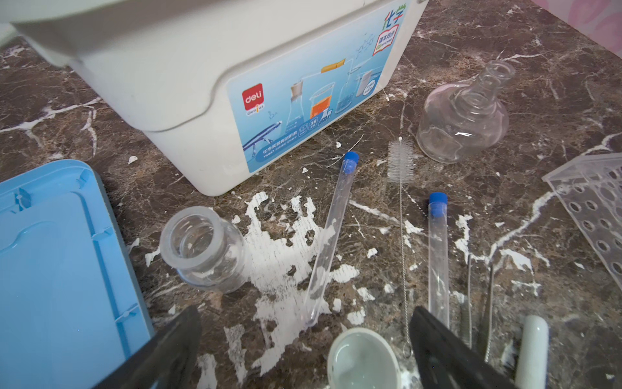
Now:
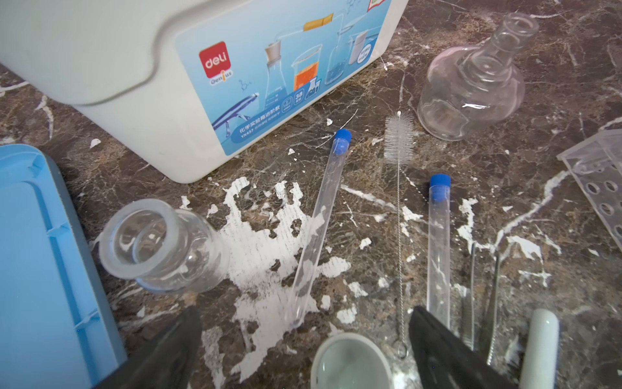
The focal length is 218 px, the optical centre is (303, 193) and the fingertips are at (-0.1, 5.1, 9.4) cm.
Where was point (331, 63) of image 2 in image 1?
[341, 96]
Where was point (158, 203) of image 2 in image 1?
[206, 209]
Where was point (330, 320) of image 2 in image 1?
[341, 321]
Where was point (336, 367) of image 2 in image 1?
[348, 363]
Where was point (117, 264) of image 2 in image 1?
[174, 257]
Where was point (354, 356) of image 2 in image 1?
[365, 353]
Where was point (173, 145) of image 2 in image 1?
[211, 163]
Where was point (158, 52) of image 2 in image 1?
[215, 93]
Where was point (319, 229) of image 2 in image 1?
[331, 239]
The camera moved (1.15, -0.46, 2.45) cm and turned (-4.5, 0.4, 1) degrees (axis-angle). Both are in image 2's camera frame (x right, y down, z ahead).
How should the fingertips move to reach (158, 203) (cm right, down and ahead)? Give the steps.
In image 1: (206, 209)
Lens distortion: small
Without the rotation = (206, 209) rotated by (4.5, -0.4, -1) degrees = (205, 194)
Disparity in x = 205 − 158 = 47 px
Pixels from centre = 205 − 303 = -98 px
Depth = (focal length × move right − pixels from centre × move ahead) / disparity = (218 × 1.15 − (-98) × 2.45) / 47 = (250.7 − (-240.1)) / 47 = 490.8 / 47 = 10.4 cm
Right of the camera = (x − centre x) × depth / focal length = (158 − 303) × 10.4 / 218 = -6.9 cm
Down from the camera = (y − centre y) × depth / focal length = (203 − 193) × 10.4 / 218 = 0.5 cm
From the fingertips = (right, down, depth) − fingertips = (-6.9, 0.5, 10.4) − (-0.1, 5.1, 9.4) = (-6.8, -4.6, 1.0) cm
Between the fingers? no
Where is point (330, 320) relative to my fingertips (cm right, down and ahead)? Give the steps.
In image 1: (341, 321)
Lens distortion: small
Without the rotation = (341, 321) rotated by (4.5, -0.4, -1) degrees = (340, 298)
Disparity in y = 298 − 320 = -22 px
Pixels from centre = 298 − 193 = 105 px
Depth = (focal length × move down − pixels from centre × move ahead) / disparity = (218 × (-0.46) − 105 × 2.45) / (-22) = (-100.28 − 257.25) / (-22) = -357.53 / (-22) = 16.3 cm
Right of the camera ≈ 2.1 cm
Down from the camera ≈ 8.9 cm
From the fingertips = (right, down, depth) − fingertips = (2.1, 8.9, 16.3) − (-0.1, 5.1, 9.4) = (2.2, 3.8, 6.9) cm
Between the fingers? no
